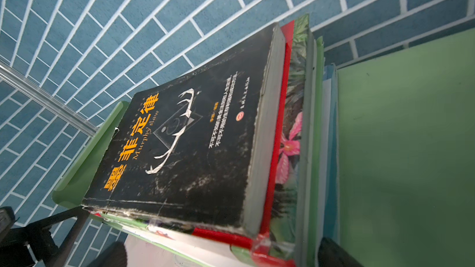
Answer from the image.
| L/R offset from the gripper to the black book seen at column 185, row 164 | left by 0.8 inches |
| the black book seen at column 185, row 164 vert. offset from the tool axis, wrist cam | up by 0.3 inches |
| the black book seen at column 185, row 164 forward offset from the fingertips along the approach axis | 2.1 inches |
